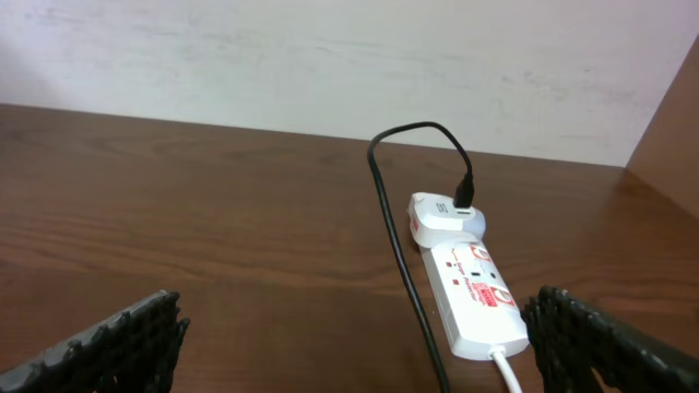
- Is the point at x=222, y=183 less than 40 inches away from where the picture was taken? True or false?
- true
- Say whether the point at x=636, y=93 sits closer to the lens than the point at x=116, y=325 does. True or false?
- false
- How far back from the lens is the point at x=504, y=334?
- I'd say 10.2 inches.
